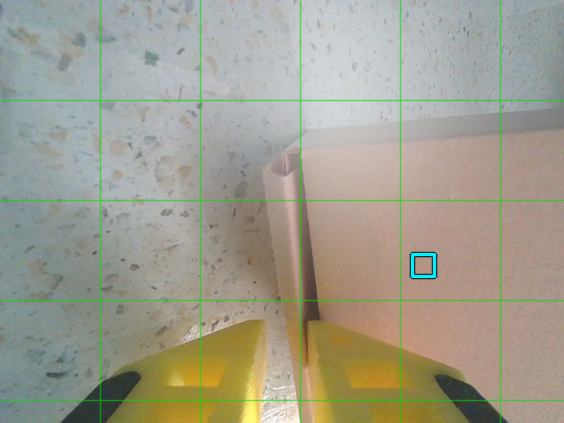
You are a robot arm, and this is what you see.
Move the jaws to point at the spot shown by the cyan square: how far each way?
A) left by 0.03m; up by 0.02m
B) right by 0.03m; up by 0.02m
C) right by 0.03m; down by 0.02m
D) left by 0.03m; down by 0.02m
B
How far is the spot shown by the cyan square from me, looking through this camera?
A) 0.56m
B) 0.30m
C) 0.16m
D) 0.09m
D
